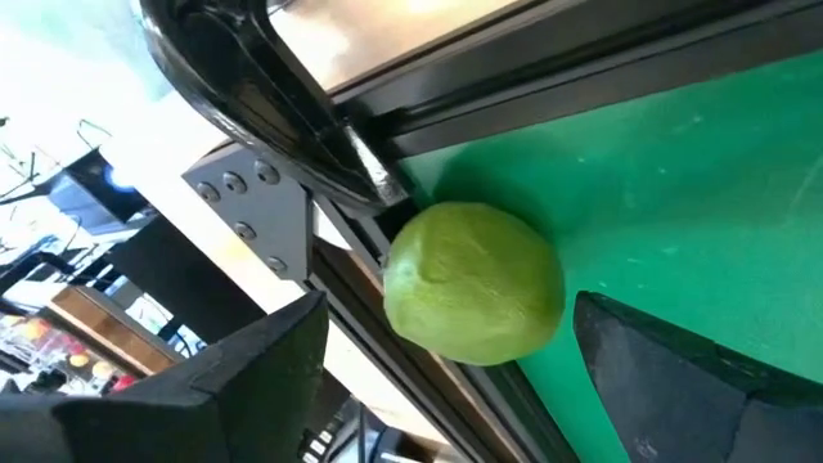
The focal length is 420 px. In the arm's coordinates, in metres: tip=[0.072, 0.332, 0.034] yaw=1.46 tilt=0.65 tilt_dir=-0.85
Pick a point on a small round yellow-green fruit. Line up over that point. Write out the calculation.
Small round yellow-green fruit: at (475, 283)
Spot straight below the gripper: (453, 308)
Offset right in the image ~ 0.004 m
Offset up in the image ~ 0.009 m
Image right, in the arm's axes = (cos(yaw), sin(yaw)) = (cos(1.46), sin(1.46)) = (0.111, 0.994)
Image up, in the arm's axes = (-sin(yaw), cos(yaw)) = (-0.994, 0.111)
Move = offset right * image right + offset up * image up = 0.004 * (0.111, 0.994) + 0.009 * (-0.994, 0.111) = (-0.009, 0.005) m
Target = tip + move = (0.072, 0.332) + (-0.009, 0.005) = (0.063, 0.337) m
Length of the move = sqrt((-0.009)**2 + 0.005**2) = 0.010 m
Lined up before moving (within 0.02 m)? 0.010 < 0.02, so yes
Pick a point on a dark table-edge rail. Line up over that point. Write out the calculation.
Dark table-edge rail: at (437, 124)
Spot straight below the gripper: (453, 308)
Offset right in the image ~ -0.015 m
Offset up in the image ~ 0.041 m
Image right, in the arm's axes = (cos(yaw), sin(yaw)) = (cos(1.46), sin(1.46)) = (0.111, 0.994)
Image up, in the arm's axes = (-sin(yaw), cos(yaw)) = (-0.994, 0.111)
Move = offset right * image right + offset up * image up = -0.015 * (0.111, 0.994) + 0.041 * (-0.994, 0.111) = (-0.042, -0.010) m
Target = tip + move = (0.072, 0.332) + (-0.042, -0.010) = (0.030, 0.322) m
Length of the move = sqrt((-0.042)**2 + (-0.010)**2) = 0.043 m
Lined up before moving (within 0.02 m)? 0.043 >= 0.02, so no
